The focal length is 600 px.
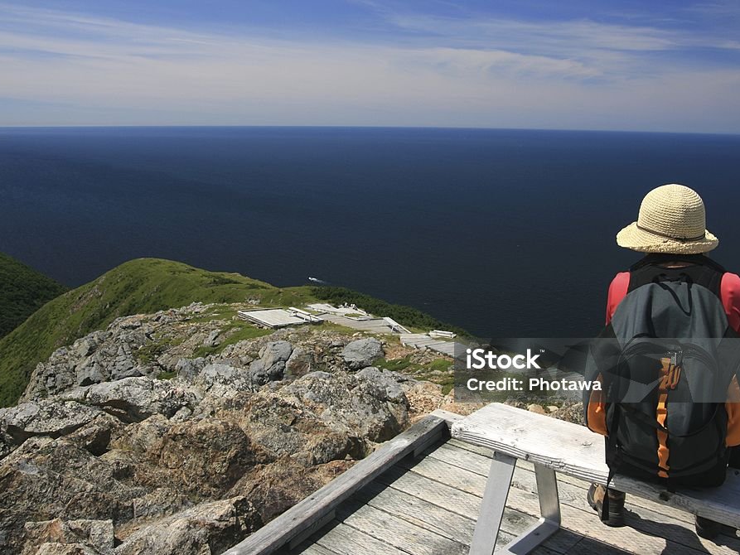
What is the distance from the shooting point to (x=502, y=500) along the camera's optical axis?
164 inches

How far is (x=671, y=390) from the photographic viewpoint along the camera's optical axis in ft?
10.7

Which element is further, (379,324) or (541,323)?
(541,323)

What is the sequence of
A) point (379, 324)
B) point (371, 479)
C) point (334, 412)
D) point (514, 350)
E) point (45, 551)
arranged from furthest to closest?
1. point (379, 324)
2. point (514, 350)
3. point (334, 412)
4. point (371, 479)
5. point (45, 551)

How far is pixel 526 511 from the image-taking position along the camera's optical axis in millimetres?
5110

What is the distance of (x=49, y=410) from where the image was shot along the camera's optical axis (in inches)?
325

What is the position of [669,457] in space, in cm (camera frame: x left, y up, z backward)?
(-169, -102, -337)

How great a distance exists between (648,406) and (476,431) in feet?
4.72

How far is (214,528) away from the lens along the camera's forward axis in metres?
4.75

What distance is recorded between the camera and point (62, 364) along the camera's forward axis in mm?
41229

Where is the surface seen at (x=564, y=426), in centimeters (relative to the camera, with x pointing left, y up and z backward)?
(-145, -111, -445)

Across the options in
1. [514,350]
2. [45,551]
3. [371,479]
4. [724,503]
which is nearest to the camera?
[724,503]

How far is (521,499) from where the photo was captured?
17.4 ft

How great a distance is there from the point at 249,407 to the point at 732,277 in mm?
6067

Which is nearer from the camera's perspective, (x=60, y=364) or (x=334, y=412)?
(x=334, y=412)

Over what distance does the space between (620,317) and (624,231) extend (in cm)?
89

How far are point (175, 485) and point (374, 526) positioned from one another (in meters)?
2.43

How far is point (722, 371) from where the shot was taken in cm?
329

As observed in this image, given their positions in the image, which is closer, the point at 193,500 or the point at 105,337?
the point at 193,500

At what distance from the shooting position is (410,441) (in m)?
5.94

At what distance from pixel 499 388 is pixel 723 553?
941 cm

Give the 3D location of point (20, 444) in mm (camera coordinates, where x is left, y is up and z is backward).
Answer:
(4582, -2190, -7860)

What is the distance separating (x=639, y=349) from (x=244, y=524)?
3446 millimetres
